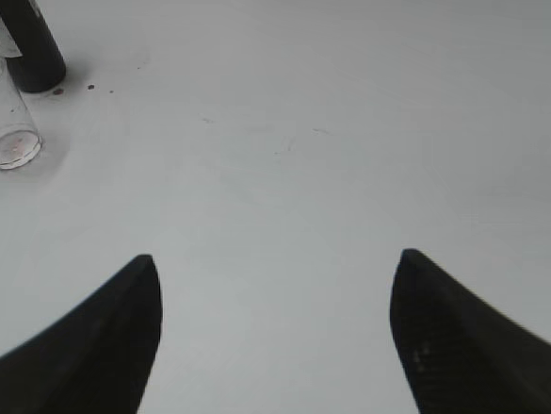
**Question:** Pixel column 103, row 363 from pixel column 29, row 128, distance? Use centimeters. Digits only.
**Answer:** 40.0

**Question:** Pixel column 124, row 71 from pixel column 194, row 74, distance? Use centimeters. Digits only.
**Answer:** 7.8

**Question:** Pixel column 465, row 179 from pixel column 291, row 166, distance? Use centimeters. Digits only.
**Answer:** 15.4

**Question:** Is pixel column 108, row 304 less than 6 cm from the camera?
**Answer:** Nope

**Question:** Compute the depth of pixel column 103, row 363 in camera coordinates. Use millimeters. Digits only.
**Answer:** 84

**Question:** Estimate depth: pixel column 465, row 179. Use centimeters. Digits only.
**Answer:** 40.4

